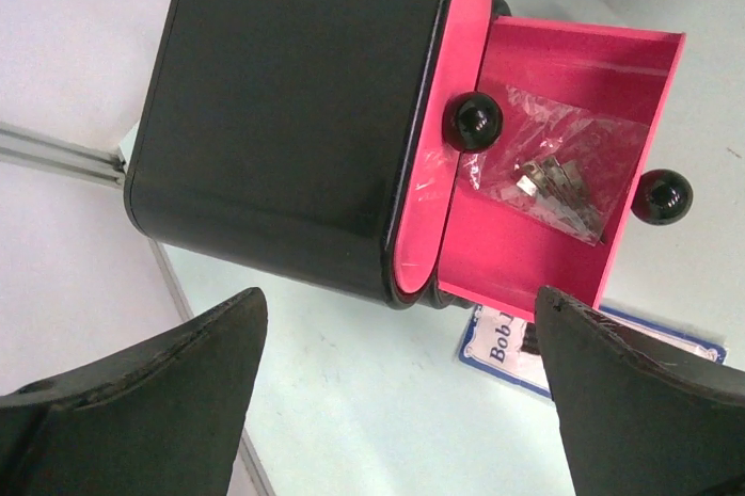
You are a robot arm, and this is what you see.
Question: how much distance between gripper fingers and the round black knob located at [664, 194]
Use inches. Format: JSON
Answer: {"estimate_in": 6.7}

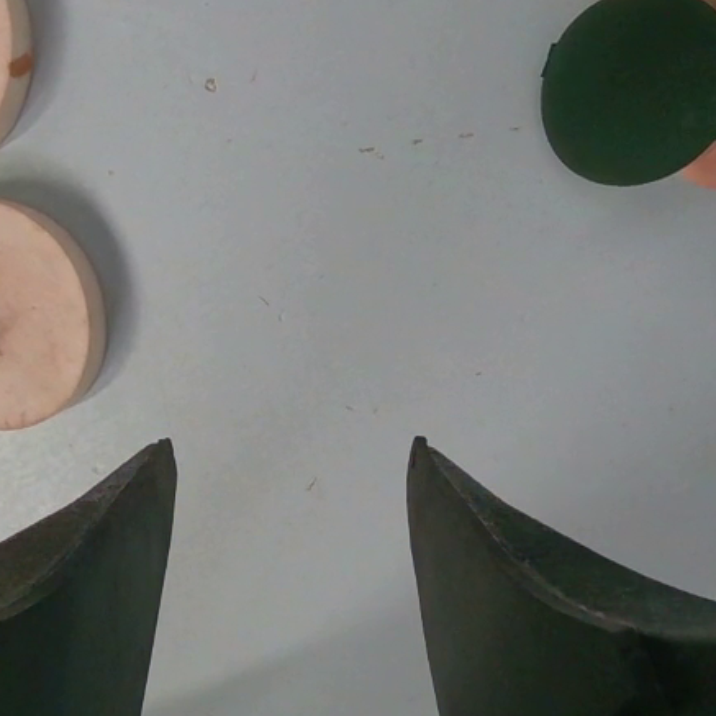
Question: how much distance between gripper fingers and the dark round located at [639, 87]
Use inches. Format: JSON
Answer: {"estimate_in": 5.6}

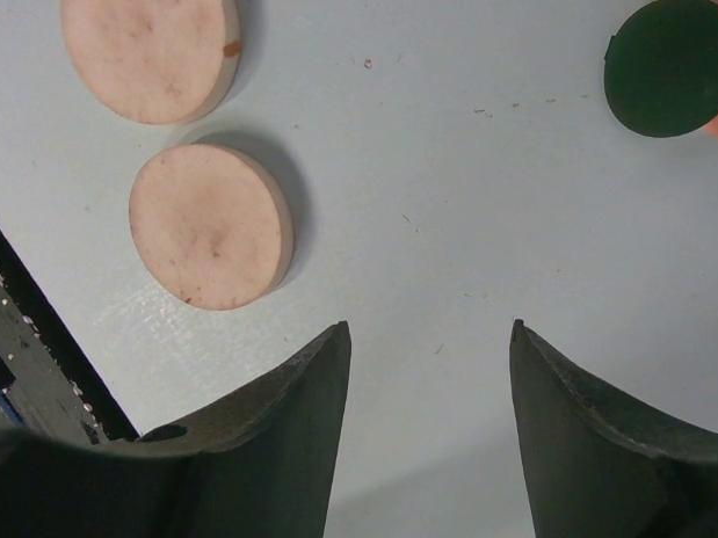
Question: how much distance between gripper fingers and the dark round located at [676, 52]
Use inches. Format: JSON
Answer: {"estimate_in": 5.7}

